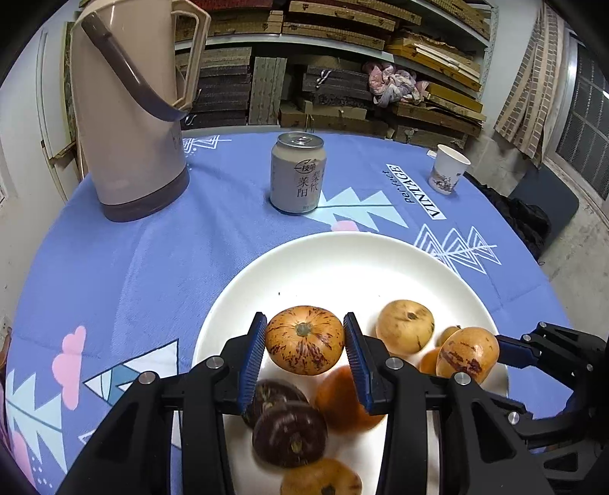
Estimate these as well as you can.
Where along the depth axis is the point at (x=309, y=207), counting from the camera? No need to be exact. ~29cm
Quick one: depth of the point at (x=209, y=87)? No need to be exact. ~91cm
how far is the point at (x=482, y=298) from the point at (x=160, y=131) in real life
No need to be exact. ~45cm
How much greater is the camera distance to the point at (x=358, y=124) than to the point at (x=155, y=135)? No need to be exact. ~95cm
